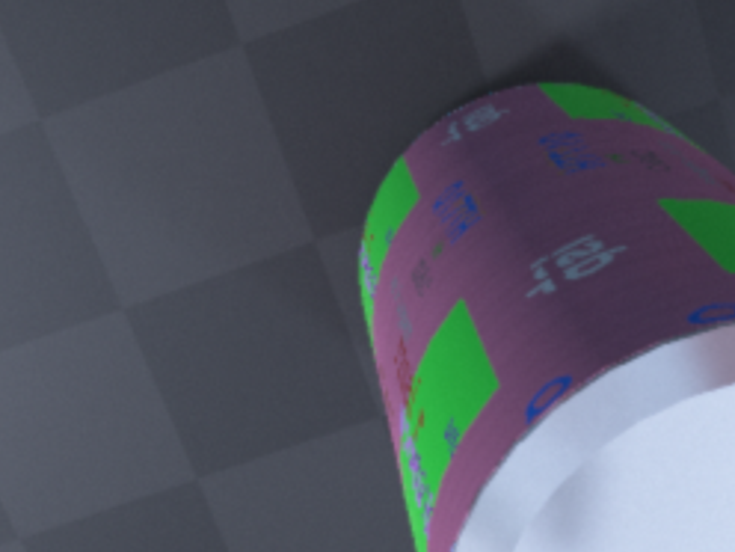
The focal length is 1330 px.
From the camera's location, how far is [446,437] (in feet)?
0.49

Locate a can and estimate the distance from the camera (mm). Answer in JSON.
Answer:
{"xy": [697, 482], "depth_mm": 128}

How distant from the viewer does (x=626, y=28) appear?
237 mm

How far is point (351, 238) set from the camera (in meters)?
0.25

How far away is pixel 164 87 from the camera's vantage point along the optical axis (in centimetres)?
23.4

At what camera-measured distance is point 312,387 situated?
255 millimetres

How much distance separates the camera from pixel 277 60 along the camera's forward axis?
9.21 inches
